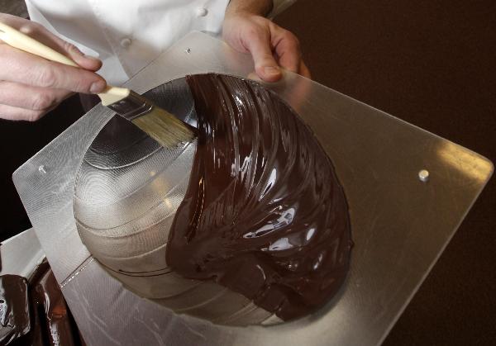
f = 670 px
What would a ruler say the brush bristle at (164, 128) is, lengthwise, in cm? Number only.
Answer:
6.0
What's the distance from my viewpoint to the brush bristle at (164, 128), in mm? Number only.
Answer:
637
